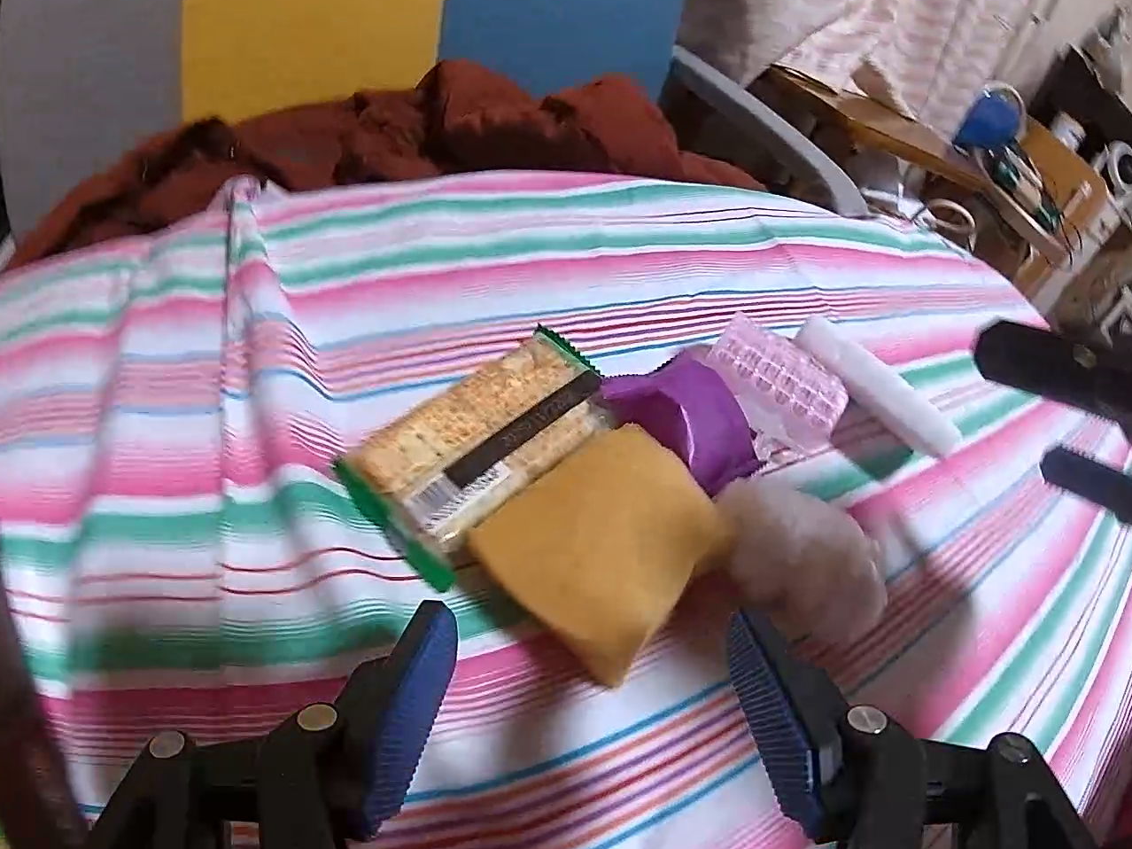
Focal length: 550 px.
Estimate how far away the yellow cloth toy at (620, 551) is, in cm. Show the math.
Real span ≈ 5.6 cm
Edge pixels: (543, 476), (675, 605)
Apparent span = √((675 − 543)² + (605 − 476)²) = 185 px
Depth = focal length × real span / apparent span = 550 × 5.6 / 185 = 16.6 cm
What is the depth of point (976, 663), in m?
0.198
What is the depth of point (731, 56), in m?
0.708
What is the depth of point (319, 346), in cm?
20.8
